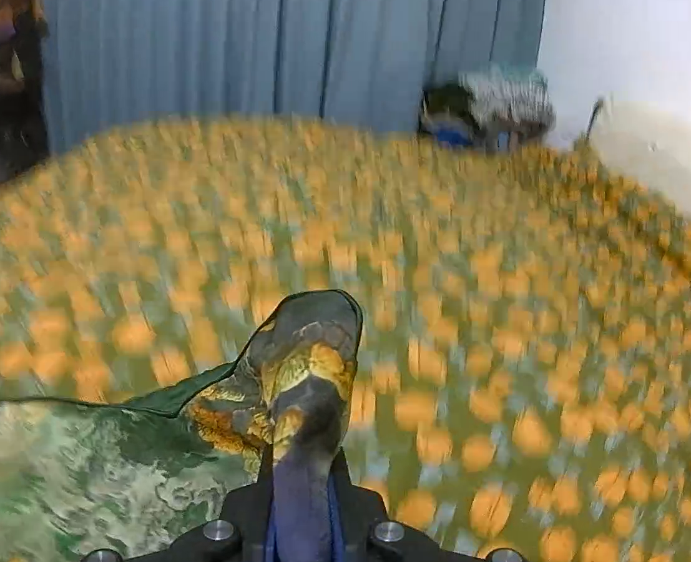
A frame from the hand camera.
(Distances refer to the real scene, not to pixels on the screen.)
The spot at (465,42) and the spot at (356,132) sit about 122.7 cm from each other.
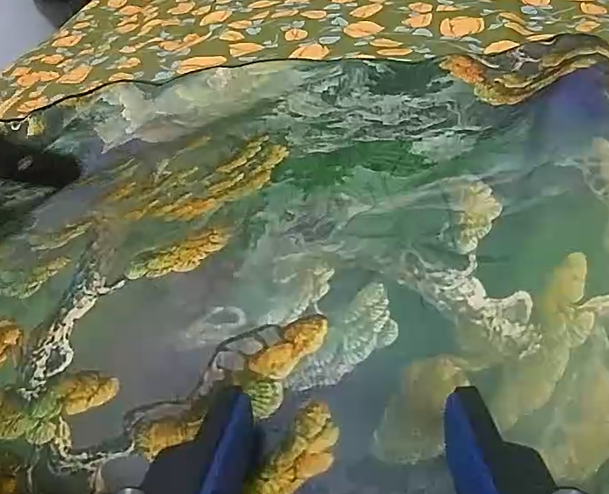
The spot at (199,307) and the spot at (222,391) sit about 3.6 cm from each other.
